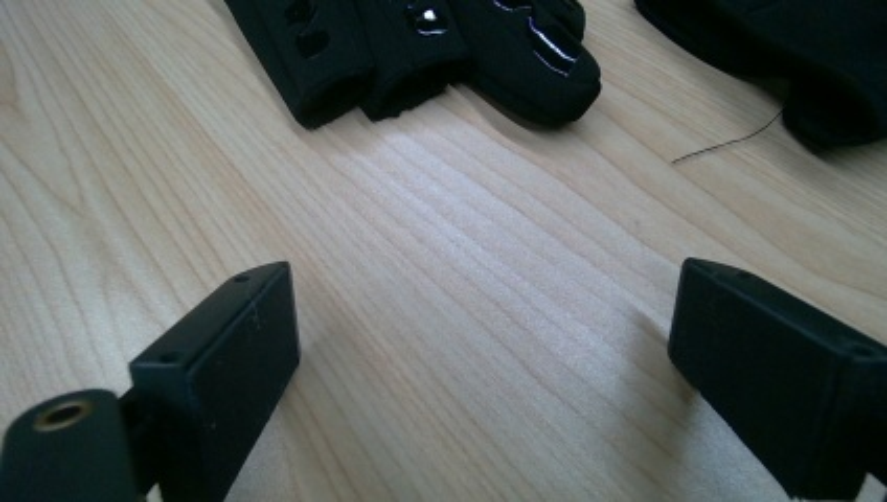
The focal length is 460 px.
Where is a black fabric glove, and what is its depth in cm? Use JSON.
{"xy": [536, 72], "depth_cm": 12.4}
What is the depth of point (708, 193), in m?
0.122
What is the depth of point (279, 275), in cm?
7.7
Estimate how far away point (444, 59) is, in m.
0.127
